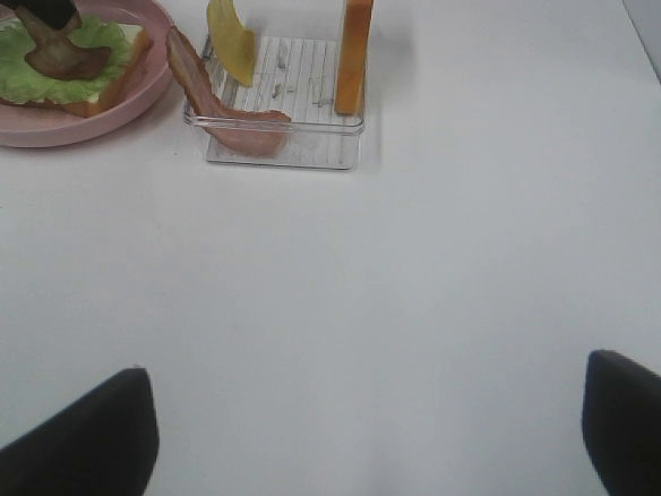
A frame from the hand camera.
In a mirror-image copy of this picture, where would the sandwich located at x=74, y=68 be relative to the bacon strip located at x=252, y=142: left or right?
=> right
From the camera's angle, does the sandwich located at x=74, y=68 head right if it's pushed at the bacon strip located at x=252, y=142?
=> yes
